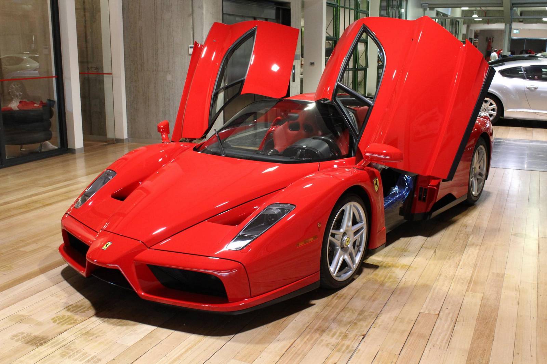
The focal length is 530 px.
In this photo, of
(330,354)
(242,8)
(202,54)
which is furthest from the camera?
(242,8)

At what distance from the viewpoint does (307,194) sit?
3.07m

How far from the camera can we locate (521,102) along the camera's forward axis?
10.9m

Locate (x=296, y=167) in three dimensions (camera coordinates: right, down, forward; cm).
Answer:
(15, -9, 347)

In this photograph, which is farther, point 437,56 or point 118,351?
point 437,56

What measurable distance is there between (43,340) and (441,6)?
21.6 m

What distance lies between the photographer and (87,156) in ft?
26.6

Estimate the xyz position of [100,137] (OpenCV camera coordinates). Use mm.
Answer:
(-3137, -814, 9664)

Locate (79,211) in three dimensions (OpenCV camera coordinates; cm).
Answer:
(-126, 19, 346)

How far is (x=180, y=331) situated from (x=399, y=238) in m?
2.19

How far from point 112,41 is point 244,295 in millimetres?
7574

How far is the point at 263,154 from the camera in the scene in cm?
362

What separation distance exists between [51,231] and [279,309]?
94.3 inches

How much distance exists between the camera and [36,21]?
7695 millimetres

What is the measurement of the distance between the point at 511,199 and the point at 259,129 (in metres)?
3.18

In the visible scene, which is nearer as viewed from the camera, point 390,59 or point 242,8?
point 390,59

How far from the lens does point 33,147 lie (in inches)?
308

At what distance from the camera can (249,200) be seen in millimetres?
3154

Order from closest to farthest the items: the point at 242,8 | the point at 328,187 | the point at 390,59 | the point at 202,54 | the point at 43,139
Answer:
the point at 328,187
the point at 390,59
the point at 202,54
the point at 43,139
the point at 242,8

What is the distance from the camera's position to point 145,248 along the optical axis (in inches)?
111

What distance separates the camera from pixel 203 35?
8602mm

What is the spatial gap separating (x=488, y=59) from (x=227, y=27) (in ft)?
59.2

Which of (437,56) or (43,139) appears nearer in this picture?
(437,56)
